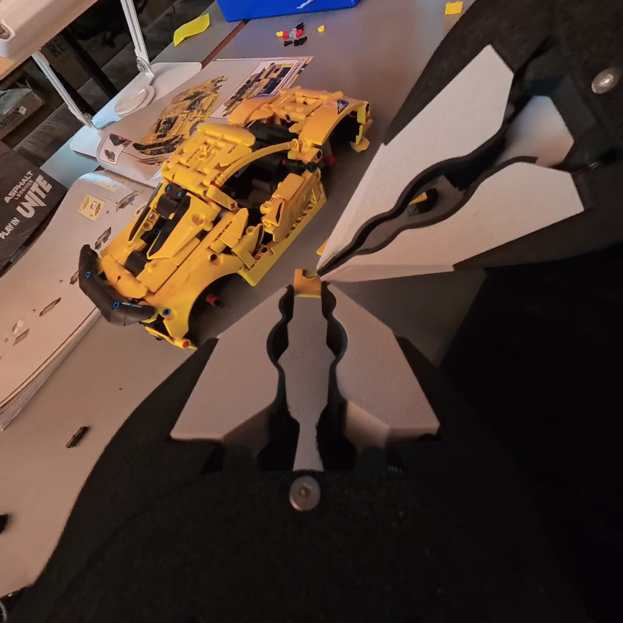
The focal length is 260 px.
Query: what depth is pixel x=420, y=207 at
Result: Around 0.201 metres.
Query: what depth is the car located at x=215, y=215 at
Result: Around 0.186 metres.
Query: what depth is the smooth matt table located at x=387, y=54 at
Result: Around 0.295 metres.
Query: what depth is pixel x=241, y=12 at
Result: Around 0.443 metres.
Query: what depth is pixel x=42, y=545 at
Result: Around 0.178 metres.
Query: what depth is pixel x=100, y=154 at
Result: Around 0.341 metres.
